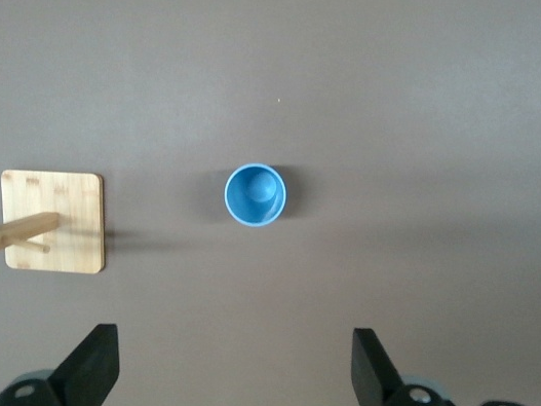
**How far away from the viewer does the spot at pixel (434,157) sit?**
59.4 centimetres

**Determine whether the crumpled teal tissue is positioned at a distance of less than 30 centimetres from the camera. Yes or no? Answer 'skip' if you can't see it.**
skip

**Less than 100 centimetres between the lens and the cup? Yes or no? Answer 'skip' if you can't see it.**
yes

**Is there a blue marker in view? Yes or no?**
no

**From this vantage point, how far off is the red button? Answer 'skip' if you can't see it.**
skip

